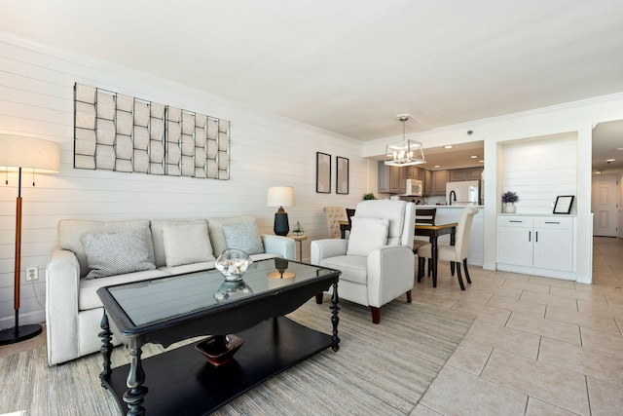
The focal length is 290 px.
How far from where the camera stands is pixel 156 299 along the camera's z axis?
60.1 inches

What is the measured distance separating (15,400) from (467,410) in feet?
7.81

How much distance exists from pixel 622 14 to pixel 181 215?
4.33m

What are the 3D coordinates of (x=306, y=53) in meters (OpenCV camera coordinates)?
(-0.05, -1.44, 2.67)

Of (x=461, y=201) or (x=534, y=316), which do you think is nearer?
(x=534, y=316)

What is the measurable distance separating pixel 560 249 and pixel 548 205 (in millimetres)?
833

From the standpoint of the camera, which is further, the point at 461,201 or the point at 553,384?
the point at 461,201

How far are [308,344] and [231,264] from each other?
777 mm

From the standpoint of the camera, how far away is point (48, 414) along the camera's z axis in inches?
56.2

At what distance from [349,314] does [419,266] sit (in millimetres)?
1721

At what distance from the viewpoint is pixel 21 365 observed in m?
1.86

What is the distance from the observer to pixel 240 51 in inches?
104

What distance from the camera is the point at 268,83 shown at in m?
3.32

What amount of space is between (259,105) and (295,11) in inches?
80.5

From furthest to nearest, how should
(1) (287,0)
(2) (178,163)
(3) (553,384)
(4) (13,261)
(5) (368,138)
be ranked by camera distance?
(5) (368,138) → (2) (178,163) → (4) (13,261) → (1) (287,0) → (3) (553,384)

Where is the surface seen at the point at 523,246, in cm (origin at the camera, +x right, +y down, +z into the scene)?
(323, 59, 438)

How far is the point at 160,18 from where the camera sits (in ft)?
7.16

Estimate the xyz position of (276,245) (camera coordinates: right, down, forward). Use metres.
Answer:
(-0.41, 0.44, 3.42)

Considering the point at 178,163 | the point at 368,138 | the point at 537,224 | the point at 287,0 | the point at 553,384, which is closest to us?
the point at 553,384

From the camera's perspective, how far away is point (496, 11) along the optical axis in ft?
6.84

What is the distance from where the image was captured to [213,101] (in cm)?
372

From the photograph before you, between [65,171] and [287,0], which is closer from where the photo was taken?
[287,0]

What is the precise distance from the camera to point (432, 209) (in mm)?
3688
